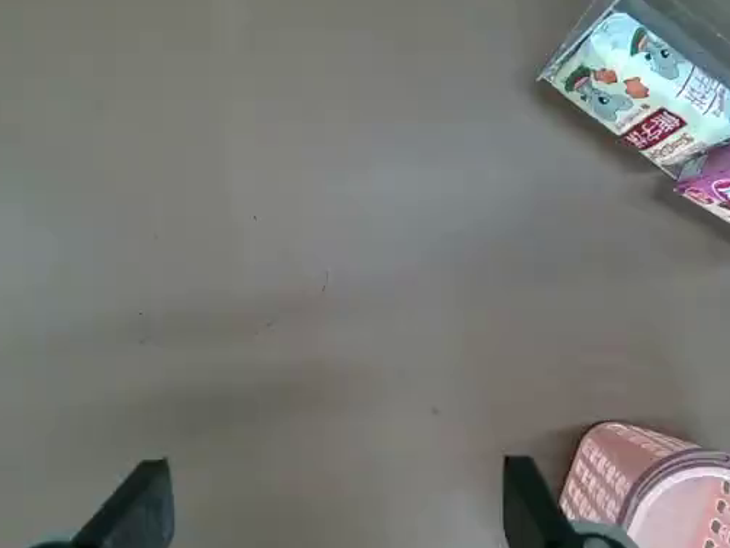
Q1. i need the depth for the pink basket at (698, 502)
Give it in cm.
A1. Around 59.9 cm.

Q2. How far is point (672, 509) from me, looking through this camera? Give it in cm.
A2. Around 60.0 cm.

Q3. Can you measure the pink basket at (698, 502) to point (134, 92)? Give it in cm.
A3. Around 73.8 cm.

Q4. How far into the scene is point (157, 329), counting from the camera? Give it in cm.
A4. Around 59.2 cm.

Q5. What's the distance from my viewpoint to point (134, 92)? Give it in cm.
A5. Around 57.5 cm.

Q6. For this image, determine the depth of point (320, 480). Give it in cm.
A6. Around 60.4 cm.

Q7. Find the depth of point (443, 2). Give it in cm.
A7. Around 57.1 cm.

